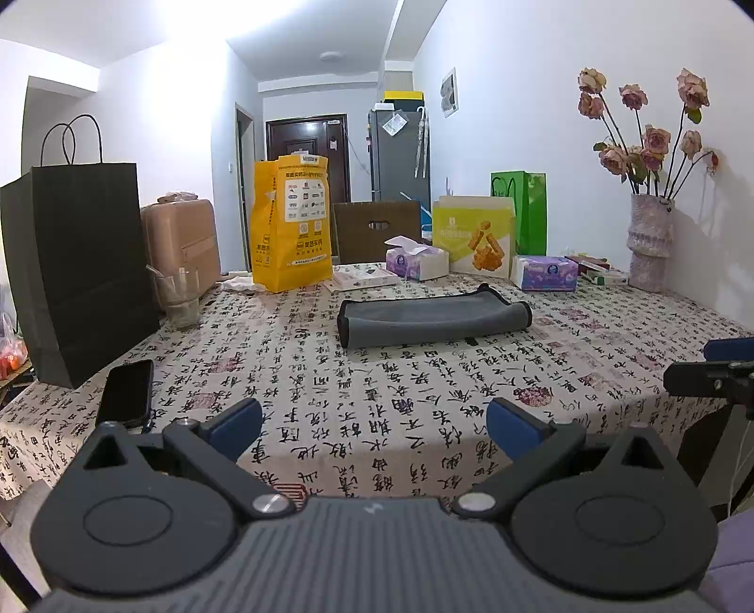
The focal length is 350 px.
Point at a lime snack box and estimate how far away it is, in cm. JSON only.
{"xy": [473, 236], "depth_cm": 83.4}
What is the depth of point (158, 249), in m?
0.600
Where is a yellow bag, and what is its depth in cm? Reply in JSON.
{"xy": [290, 224], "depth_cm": 74.6}
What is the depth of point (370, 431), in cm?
31.8
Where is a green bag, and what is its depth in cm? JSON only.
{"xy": [521, 211], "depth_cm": 82.3}
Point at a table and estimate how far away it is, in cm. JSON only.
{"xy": [330, 377], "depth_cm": 41.7}
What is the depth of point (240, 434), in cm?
11.7
